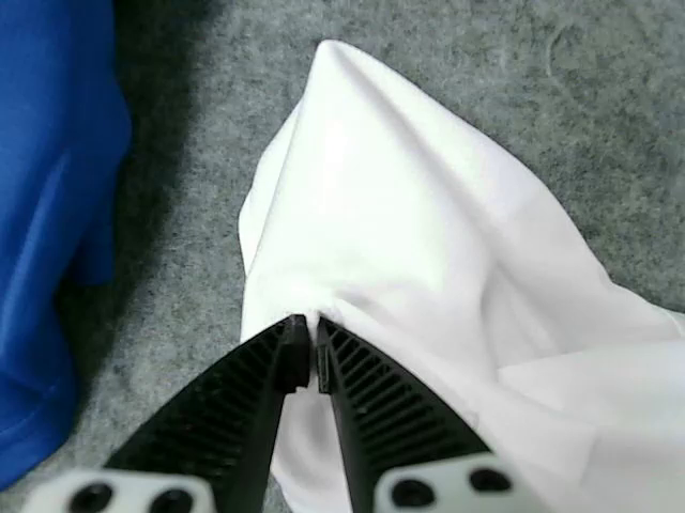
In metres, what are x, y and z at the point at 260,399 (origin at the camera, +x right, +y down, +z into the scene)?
(-0.014, 0.030, 0.096)

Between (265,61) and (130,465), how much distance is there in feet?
0.370

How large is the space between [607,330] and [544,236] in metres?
0.030

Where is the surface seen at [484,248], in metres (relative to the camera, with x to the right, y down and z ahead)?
(0.040, 0.000, 0.126)

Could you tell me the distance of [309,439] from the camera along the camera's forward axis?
0.131 m

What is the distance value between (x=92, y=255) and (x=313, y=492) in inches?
3.41

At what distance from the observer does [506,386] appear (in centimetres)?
12.6

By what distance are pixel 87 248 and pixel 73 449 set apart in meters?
0.063

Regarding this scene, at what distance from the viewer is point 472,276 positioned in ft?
0.407

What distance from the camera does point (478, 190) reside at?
0.129 m

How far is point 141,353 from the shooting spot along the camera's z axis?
0.143 m

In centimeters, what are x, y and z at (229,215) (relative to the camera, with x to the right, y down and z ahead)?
(-3.0, -1.0, 14.3)

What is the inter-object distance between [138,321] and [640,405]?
0.137 metres

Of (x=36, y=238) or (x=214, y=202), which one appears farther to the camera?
(x=214, y=202)

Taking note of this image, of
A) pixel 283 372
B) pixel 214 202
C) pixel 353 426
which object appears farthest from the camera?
pixel 214 202

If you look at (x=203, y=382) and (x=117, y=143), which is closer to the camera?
(x=203, y=382)

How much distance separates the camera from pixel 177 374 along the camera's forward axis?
14.2 centimetres

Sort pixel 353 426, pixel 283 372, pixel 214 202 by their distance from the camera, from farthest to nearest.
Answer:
pixel 214 202, pixel 283 372, pixel 353 426

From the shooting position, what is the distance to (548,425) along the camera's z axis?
124 millimetres

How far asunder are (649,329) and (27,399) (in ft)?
0.530

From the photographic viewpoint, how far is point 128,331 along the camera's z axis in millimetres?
143

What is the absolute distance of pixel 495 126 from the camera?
0.140 metres
